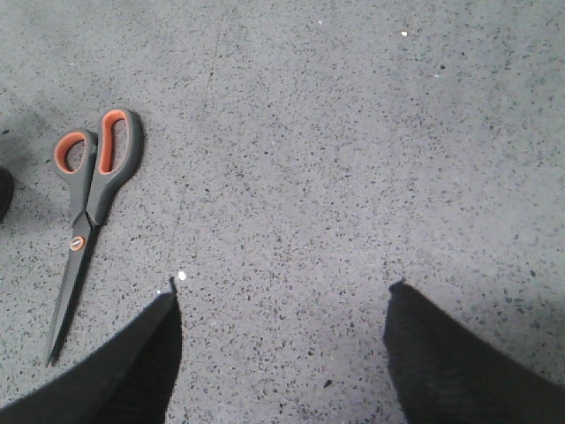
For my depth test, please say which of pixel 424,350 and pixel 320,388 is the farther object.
Pixel 320,388.
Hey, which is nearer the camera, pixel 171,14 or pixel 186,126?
Pixel 186,126.
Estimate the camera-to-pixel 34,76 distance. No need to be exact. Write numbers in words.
Forty-three centimetres.
